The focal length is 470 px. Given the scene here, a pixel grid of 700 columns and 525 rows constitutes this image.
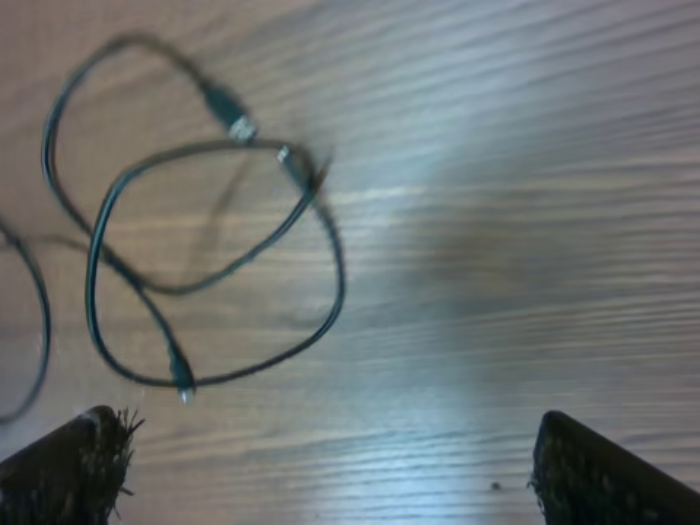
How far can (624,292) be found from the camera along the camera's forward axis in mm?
277

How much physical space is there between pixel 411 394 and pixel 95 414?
25.6 centimetres

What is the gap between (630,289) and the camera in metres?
0.276

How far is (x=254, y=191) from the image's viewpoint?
0.311 metres

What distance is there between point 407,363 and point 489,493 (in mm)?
105

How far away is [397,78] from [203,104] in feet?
0.417

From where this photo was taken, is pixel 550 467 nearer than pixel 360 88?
Yes

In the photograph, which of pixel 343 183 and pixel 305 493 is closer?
pixel 343 183

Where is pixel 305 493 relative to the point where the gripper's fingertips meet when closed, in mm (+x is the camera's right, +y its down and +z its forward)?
(-30, 138, 256)

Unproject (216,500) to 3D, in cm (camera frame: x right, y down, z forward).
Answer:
(-10.5, 18.8, 37.0)

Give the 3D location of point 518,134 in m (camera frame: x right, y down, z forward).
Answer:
(0.096, -0.073, 0.272)

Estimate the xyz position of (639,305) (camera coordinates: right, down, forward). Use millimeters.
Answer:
(168, 25, 277)

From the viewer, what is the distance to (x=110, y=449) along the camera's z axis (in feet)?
0.283

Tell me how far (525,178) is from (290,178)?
0.143m

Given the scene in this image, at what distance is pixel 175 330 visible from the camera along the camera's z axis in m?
0.345

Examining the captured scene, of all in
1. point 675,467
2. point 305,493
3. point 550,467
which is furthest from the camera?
point 305,493

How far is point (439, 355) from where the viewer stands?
0.308 m

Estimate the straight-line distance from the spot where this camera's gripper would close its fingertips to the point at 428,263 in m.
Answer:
0.211

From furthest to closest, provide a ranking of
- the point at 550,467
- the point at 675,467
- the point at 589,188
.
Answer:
the point at 675,467
the point at 589,188
the point at 550,467

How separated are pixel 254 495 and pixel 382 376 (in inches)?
5.73

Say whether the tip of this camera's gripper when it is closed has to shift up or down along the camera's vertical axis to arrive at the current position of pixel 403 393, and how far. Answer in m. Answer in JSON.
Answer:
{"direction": "down", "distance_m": 0.053}

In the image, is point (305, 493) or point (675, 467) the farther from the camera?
point (305, 493)

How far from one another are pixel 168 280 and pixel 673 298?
0.322m

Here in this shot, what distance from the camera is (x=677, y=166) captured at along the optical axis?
0.849 feet

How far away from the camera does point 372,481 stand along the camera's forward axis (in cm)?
33.7

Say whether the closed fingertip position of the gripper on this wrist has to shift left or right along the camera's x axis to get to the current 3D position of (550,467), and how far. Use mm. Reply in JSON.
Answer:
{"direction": "right", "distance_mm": 41}

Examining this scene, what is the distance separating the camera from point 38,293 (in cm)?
36.6
